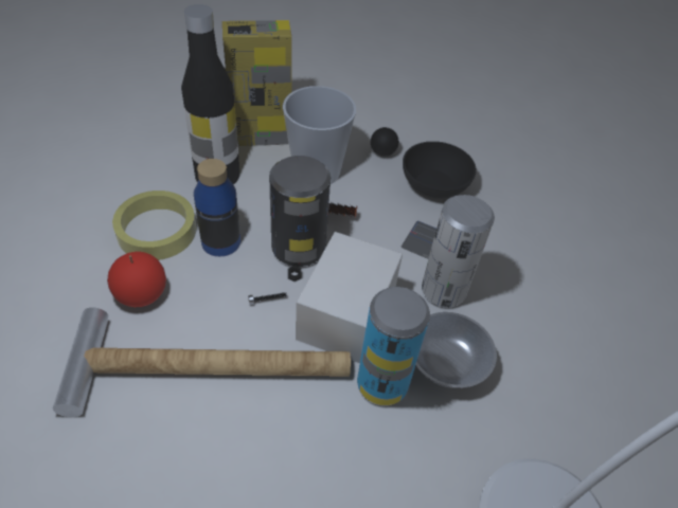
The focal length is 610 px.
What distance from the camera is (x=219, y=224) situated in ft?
2.24

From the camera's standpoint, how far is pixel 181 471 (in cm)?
55.6

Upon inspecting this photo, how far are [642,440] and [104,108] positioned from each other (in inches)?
31.83

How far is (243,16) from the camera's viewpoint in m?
1.09

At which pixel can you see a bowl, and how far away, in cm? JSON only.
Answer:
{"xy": [456, 351], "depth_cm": 65.4}

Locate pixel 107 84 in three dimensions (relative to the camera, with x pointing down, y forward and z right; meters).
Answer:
(-0.262, 0.935, -0.356)

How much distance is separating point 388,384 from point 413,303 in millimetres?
94

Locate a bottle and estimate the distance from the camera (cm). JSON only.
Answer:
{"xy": [208, 96], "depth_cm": 69.2}

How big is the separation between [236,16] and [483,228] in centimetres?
71.5

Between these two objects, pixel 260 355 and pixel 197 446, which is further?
pixel 260 355

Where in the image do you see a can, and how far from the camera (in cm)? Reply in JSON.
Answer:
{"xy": [391, 344], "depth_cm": 52.3}

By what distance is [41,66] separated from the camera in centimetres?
95.5

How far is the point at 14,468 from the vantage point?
1.799ft

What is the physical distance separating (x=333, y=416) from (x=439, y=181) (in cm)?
37.5

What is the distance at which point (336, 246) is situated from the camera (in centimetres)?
65.5

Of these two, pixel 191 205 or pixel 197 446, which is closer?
pixel 197 446

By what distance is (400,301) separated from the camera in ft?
1.74

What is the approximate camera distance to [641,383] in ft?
2.12

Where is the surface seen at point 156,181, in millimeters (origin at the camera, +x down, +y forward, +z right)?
(-96, 802, -241)

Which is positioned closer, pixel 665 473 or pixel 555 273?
pixel 665 473
